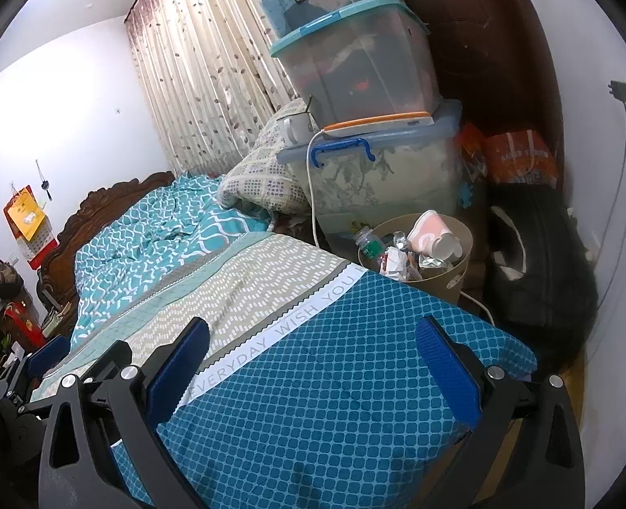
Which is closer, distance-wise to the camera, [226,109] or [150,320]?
[150,320]

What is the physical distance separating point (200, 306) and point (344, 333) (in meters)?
0.333

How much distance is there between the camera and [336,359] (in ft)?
0.911

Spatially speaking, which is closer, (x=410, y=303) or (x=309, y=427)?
(x=309, y=427)

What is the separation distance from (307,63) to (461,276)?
1.927 ft

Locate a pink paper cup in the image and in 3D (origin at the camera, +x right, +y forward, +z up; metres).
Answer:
[429,230], at (0.210, 0.422, 0.043)

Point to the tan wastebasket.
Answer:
(461,257)

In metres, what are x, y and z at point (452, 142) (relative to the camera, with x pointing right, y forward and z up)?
(0.312, 0.460, 0.249)

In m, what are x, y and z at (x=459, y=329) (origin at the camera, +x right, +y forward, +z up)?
(0.166, 0.243, -0.086)

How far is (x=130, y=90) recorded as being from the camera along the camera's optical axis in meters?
1.646

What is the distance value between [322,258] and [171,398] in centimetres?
42.0

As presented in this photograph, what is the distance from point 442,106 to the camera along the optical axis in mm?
533

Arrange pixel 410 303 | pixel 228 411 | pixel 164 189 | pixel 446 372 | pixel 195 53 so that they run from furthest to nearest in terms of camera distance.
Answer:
pixel 164 189
pixel 195 53
pixel 410 303
pixel 228 411
pixel 446 372

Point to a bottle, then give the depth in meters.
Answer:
(367, 243), 0.458 meters

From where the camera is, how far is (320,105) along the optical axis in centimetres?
57.1

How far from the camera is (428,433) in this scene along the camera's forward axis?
16.5 centimetres

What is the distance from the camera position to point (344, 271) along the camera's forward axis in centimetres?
41.2

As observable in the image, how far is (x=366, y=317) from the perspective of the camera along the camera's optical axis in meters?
0.319

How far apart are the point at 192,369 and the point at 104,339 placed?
0.684m

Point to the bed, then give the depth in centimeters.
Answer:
(312,382), 26.2 centimeters

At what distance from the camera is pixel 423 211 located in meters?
0.539
